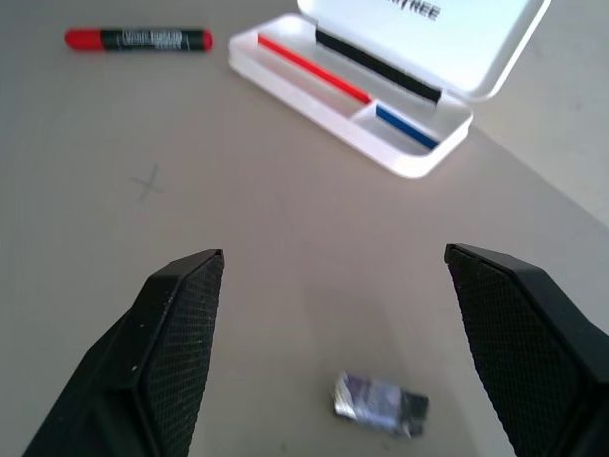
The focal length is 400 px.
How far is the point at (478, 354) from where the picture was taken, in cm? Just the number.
8.7
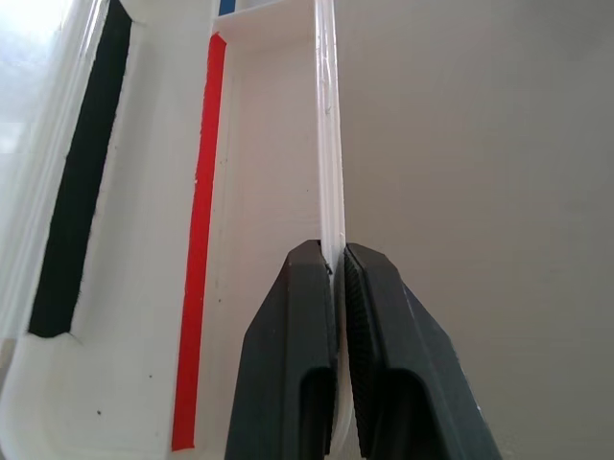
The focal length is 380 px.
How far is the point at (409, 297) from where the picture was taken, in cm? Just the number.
6.9
